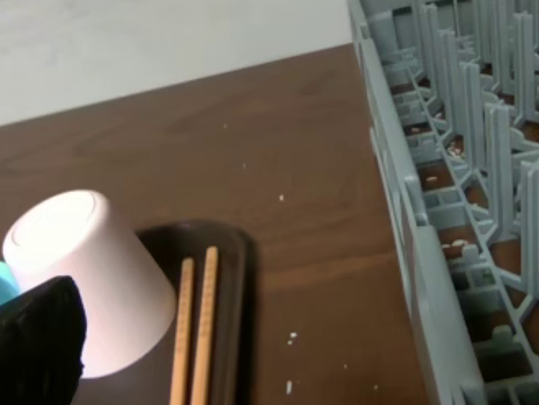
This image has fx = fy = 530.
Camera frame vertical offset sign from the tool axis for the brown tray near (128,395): down
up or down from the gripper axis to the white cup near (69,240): down
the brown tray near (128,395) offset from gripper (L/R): 0.106 m to the left
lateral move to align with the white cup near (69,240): 0.132 m to the left
